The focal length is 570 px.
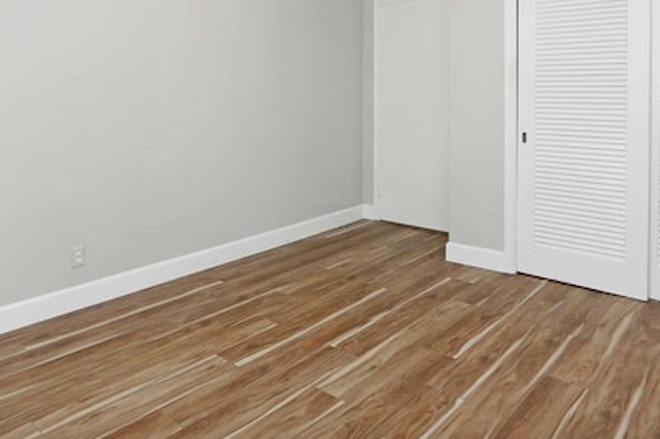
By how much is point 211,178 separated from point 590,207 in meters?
2.58

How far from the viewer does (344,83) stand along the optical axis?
5.23 m

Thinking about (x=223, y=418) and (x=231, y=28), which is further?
(x=231, y=28)

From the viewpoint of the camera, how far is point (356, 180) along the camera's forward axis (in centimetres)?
554

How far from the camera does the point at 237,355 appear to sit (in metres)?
2.83

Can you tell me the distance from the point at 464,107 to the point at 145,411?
9.74ft

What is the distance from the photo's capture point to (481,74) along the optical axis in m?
4.01

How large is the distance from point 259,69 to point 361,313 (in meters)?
2.13

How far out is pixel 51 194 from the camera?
3.20 metres

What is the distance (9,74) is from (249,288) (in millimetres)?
1911

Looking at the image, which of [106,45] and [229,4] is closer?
[106,45]

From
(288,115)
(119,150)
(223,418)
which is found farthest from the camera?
(288,115)

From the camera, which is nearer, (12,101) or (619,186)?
(12,101)

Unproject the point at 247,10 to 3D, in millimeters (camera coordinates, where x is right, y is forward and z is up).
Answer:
(-632, 4201, 1601)

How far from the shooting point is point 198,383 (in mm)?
2564

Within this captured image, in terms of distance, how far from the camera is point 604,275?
3.71 m

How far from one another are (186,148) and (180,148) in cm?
6

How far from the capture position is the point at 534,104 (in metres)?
3.84

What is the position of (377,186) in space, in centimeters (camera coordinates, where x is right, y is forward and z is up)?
(46, 558, 33)

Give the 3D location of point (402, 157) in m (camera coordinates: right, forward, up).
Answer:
(0.68, 5.37, 0.60)

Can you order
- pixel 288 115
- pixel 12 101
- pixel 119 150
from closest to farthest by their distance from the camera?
pixel 12 101
pixel 119 150
pixel 288 115

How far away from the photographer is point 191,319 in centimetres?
326

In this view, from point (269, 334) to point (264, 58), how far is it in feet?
7.64
